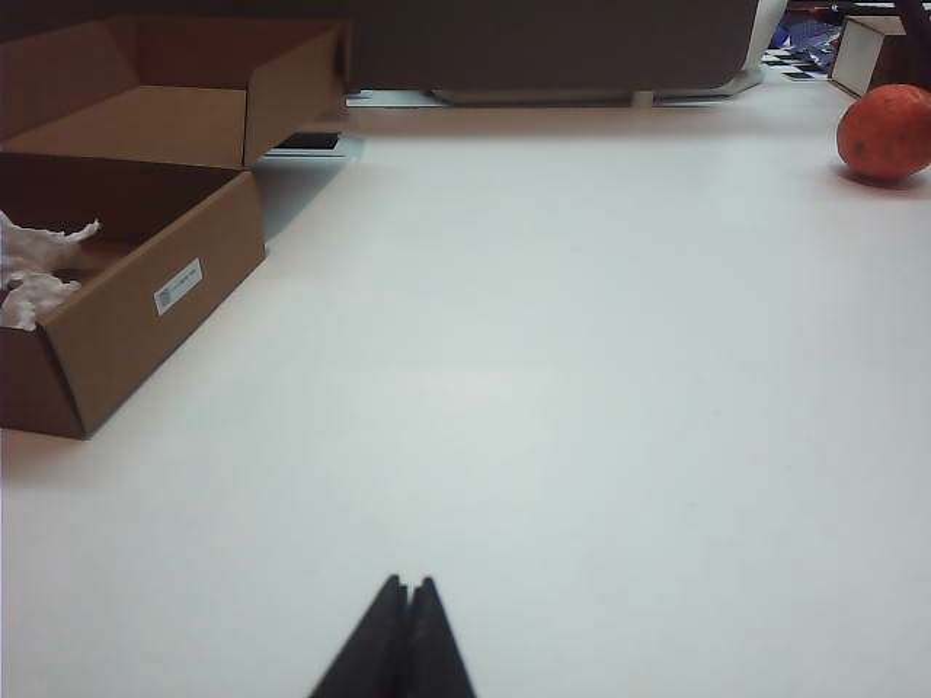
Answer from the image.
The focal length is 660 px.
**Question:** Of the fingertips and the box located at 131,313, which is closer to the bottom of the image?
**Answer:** the fingertips

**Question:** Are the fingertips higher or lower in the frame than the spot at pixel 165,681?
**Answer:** higher

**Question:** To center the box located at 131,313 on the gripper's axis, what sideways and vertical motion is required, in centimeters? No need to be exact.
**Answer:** left 16 centimeters; down 7 centimeters

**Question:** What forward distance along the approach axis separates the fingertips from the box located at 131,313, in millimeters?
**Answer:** ~217 millimeters

